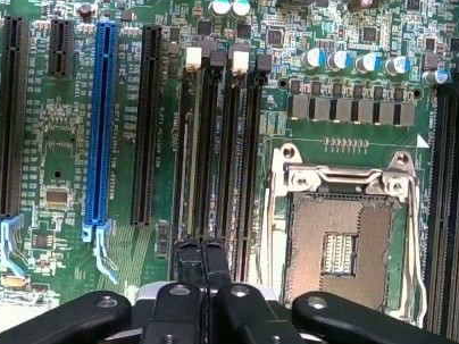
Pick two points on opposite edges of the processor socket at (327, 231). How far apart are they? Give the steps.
Real size ≈ 7.6 cm
Opposite edges: (262, 226), (419, 238)
Size in the image = √((419 − 262)² + (238 − 226)²) = 157 px
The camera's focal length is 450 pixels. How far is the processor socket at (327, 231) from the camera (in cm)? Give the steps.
Distance from the camera = focal length × real size / size in the image = 450 × 7.6 / 157 = 21.8 cm
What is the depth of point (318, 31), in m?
0.212
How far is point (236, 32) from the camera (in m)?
0.210
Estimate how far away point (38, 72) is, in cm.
20.6
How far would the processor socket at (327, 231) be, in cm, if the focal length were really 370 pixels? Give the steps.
Distance from the camera = focal length × real size / size in the image = 370 × 7.6 / 157 = 17.9 cm
